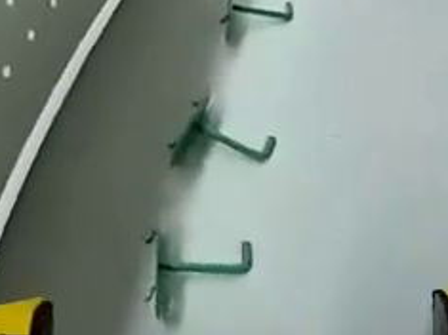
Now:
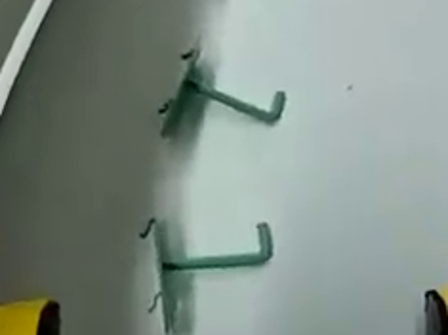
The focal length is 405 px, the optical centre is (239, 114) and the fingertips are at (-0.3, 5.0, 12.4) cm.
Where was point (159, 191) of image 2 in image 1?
[164, 211]
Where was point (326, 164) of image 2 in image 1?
[308, 196]
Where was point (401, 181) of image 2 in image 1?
[374, 214]
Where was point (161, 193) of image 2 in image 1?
[165, 213]
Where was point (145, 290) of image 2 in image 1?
[144, 283]
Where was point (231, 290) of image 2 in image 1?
[218, 291]
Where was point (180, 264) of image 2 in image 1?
[174, 266]
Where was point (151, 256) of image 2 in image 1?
[151, 258]
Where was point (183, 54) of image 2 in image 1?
[194, 101]
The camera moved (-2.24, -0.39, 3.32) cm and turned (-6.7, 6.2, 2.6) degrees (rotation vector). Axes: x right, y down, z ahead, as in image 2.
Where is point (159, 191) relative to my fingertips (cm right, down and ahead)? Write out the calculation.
Match in image 1: (164, 211)
Lens distortion: small
Corrected for the turn = (164, 211) rotated by (6.7, -6.2, -2.6) degrees = (123, 168)
Disparity in x = 123 - 159 = -36 px
Pixels from centre = 123 - 239 = -116 px
Depth = (focal length * move right - pixels from centre * move ahead) / disparity = (405 * (-2.24) - (-116) * 3.32) / (-36) = (-907.2 - (-385.12)) / (-36) = -522.08 / (-36) = 14.5 cm
Right of the camera = (x - centre x) * depth / focal length = (159 - 239) * 14.5 / 405 = -2.9 cm
Down from the camera = (y - centre y) * depth / focal length = (191 - 114) * 14.5 / 405 = 2.8 cm
From the fingertips = (right, down, depth) - fingertips = (-2.9, 2.8, 14.5) - (-0.3, 5.0, 12.4) = (-2.6, -2.2, 2.1) cm
Would closing now pinch that exact spot? no
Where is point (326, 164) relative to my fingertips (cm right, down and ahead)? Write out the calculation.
Match in image 1: (308, 196)
Lens distortion: small
Corrected for the turn = (308, 196) rotated by (6.7, -6.2, -2.6) degrees = (265, 145)
Disparity in x = 265 - 326 = -61 px
Pixels from centre = 265 - 239 = 26 px
Depth = (focal length * move right - pixels from centre * move ahead) / disparity = (405 * (-2.24) - 26 * 3.32) / (-61) = (-907.2 - 86.32) / (-61) = -993.52 / (-61) = 16.3 cm
Right of the camera = (x - centre x) * depth / focal length = (326 - 239) * 16.3 / 405 = 3.5 cm
Down from the camera = (y - centre y) * depth / focal length = (164 - 114) * 16.3 / 405 = 2.0 cm
From the fingertips = (right, down, depth) - fingertips = (3.5, 2.0, 16.3) - (-0.3, 5.0, 12.4) = (3.8, -3.0, 3.9) cm
Would closing now pinch that exact spot? no
